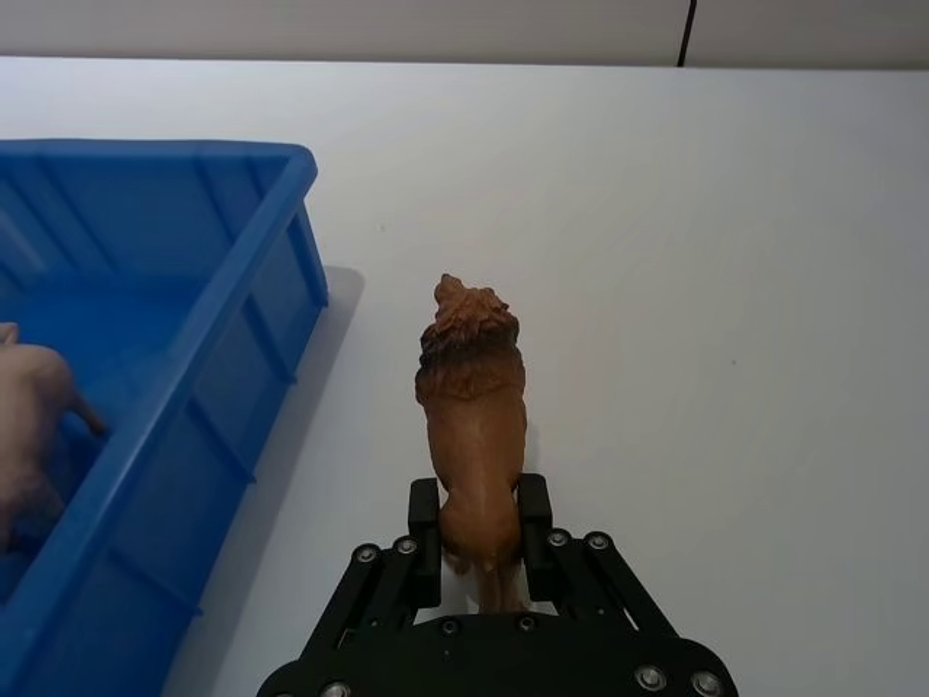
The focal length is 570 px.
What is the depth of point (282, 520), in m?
0.203
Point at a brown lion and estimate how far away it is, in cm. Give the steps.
Location: (471, 391)
Opposite edges: (471, 288), (471, 571)
Apparent span = 571 − 288 = 283 px
Actual span ≈ 8.0 cm
Distance from the camera = focal length × actual span ÷ apparent span = 570 × 8.0 ÷ 283 = 16.1 cm
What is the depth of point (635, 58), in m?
0.428
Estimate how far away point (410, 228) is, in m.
0.312
